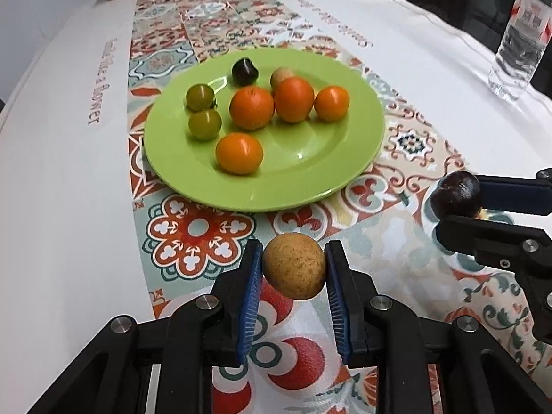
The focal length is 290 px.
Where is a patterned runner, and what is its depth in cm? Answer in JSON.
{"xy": [292, 406], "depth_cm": 12.7}
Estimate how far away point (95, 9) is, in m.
0.617
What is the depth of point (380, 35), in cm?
40.5
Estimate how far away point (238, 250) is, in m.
0.191
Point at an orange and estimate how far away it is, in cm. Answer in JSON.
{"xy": [250, 109], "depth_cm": 23.5}
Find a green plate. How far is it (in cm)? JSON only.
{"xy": [311, 158], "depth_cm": 23.4}
